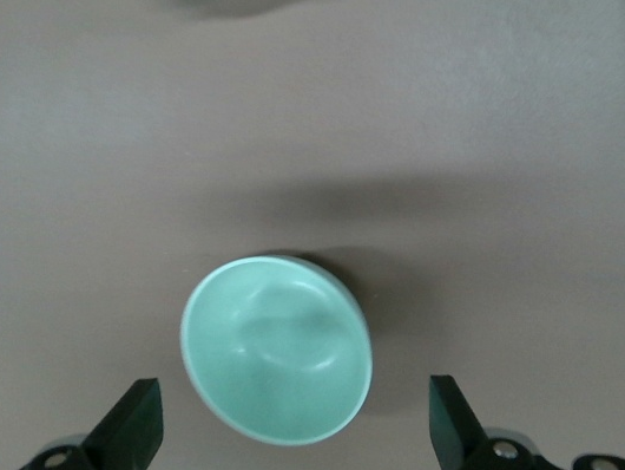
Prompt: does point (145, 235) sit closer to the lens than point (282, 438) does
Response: Nope.

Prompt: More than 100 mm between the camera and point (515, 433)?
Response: Yep.

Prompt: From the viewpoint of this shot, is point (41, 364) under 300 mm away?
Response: Nope.

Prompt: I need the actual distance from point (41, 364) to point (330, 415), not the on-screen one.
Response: ~296 mm.

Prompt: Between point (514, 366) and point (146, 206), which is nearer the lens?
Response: Point (514, 366).

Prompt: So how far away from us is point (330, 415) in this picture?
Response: ~322 mm.

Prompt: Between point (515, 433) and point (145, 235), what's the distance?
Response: ~321 mm.

